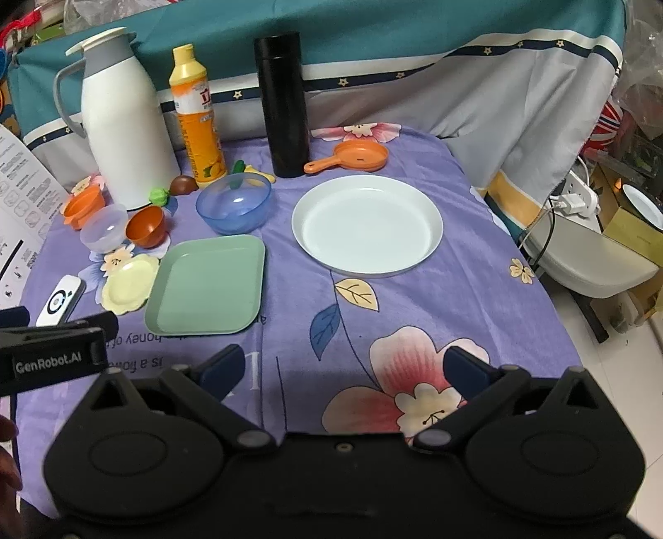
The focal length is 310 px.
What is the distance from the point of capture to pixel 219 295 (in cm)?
32.4

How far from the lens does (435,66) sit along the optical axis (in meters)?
0.42

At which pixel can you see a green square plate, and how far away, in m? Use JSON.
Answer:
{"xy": [209, 286], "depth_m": 0.332}

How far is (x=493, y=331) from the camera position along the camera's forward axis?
290mm

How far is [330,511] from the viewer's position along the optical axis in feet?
0.12

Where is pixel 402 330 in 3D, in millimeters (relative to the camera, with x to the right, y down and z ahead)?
(58, 56, 293)

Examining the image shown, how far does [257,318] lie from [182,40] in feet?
1.44

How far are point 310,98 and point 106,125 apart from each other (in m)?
0.34

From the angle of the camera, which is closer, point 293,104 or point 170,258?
point 170,258

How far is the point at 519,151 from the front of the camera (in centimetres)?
48.0

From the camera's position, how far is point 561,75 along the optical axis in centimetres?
36.9

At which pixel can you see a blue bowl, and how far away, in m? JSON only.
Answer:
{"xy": [233, 203], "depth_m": 0.430}

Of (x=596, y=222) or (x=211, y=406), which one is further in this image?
(x=596, y=222)

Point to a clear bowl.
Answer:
(104, 228)

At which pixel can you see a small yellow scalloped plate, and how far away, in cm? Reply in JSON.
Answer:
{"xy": [129, 284], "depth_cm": 33.2}

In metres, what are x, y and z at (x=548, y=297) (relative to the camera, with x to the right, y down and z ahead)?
(0.254, 0.030, 0.320)

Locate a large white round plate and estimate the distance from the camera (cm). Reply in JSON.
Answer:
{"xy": [367, 224], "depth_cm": 39.2}

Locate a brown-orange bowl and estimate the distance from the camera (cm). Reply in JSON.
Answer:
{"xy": [147, 226], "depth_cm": 37.9}

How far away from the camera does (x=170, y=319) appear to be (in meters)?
0.30

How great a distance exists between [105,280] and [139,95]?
0.924 ft

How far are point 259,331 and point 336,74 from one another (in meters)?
0.39

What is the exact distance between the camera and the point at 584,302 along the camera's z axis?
0.84 m

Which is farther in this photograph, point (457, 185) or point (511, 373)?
point (457, 185)
